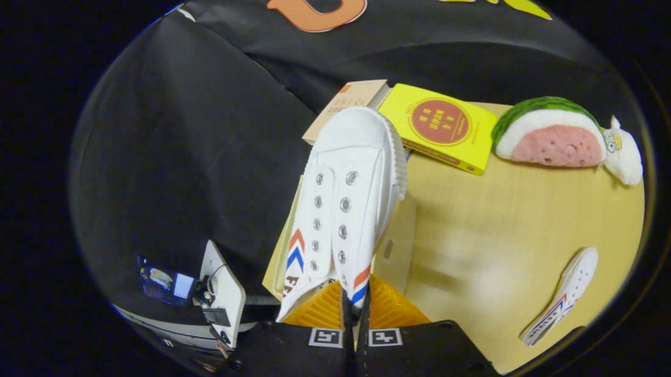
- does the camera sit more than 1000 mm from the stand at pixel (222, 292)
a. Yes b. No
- b
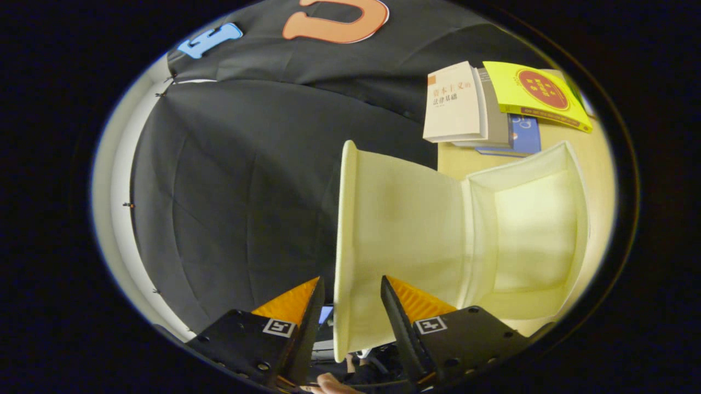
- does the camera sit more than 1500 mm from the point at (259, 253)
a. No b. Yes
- a
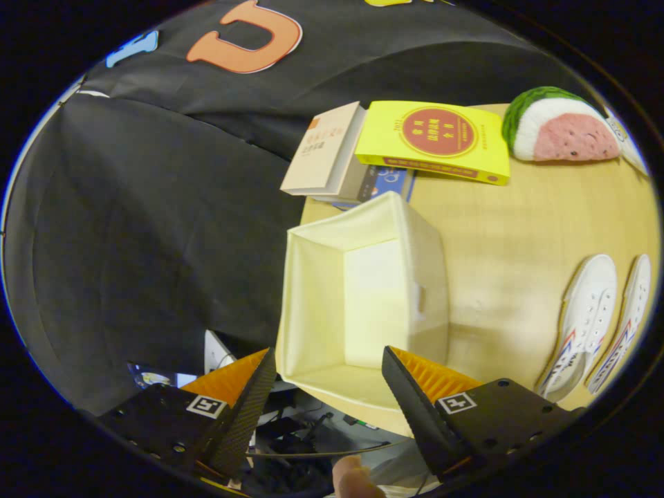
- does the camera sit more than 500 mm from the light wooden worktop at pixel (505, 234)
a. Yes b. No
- b
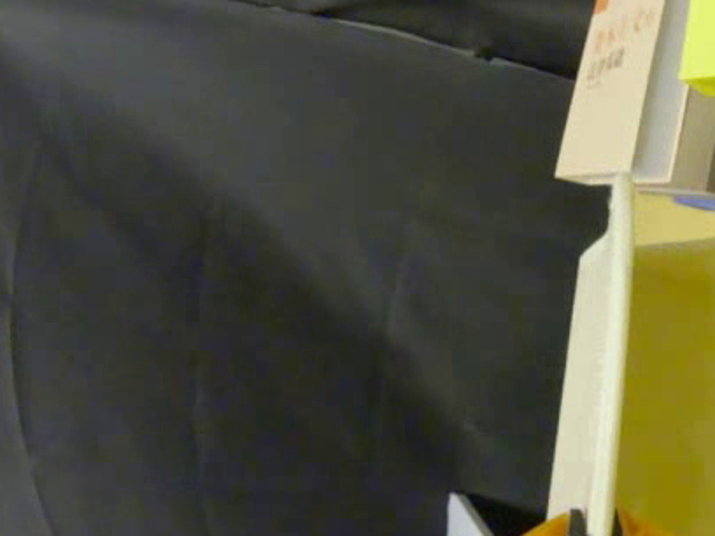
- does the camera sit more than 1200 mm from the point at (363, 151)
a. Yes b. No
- b
